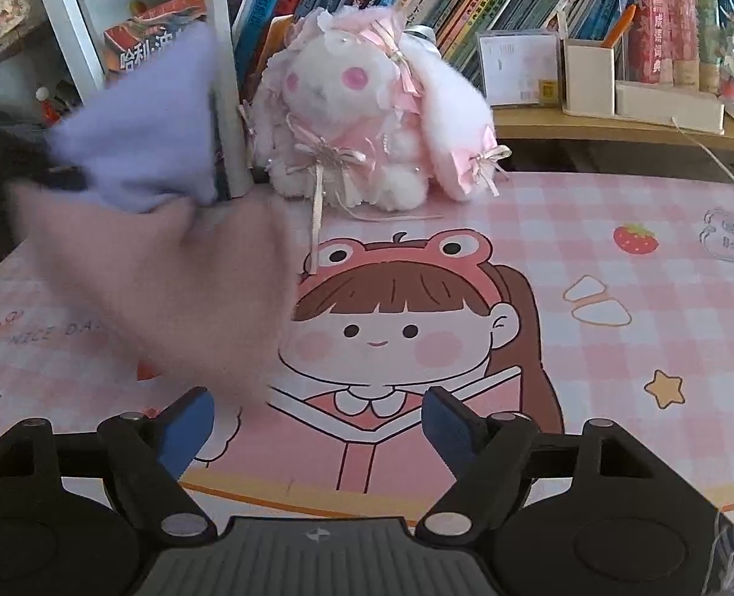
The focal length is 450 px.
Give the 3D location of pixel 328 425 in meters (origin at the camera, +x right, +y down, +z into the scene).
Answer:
(-0.019, 0.068, 0.232)

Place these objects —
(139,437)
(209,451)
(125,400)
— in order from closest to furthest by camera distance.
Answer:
(139,437) < (209,451) < (125,400)

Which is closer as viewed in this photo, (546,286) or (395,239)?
(546,286)

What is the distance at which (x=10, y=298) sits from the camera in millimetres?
407

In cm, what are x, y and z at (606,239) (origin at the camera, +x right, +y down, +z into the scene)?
(18.3, -4.3, 30.5)

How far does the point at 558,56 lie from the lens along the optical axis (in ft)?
1.231

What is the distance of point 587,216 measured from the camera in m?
0.331

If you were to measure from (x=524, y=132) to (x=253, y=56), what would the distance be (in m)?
0.313

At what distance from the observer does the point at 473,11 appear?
38.7cm

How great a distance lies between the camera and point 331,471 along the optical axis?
0.210m

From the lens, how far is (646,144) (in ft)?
1.284

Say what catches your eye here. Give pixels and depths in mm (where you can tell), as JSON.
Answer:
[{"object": "tabletop", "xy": [630, 308], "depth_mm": 252}, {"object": "sock", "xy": [144, 140]}]

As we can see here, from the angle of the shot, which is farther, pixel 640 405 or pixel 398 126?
pixel 398 126

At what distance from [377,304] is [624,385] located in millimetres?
164

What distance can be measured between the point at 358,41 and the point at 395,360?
0.239 m

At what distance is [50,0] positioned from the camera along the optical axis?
348 mm

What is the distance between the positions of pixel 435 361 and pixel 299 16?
40.3 centimetres

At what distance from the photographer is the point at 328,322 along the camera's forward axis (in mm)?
292
